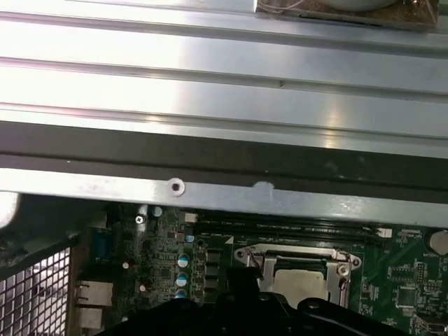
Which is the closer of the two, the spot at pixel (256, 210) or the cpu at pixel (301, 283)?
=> It looks like the spot at pixel (256, 210) is nearer.
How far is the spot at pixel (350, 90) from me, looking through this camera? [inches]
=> Somewhere near 9.9 inches.
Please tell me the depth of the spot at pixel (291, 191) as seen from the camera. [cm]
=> About 7.3 centimeters.
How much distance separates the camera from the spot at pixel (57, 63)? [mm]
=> Its depth is about 241 millimeters.
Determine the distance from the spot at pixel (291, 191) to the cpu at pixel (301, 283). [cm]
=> 16.9 centimeters or so.
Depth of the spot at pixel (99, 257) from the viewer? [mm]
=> 213 millimeters, roughly.
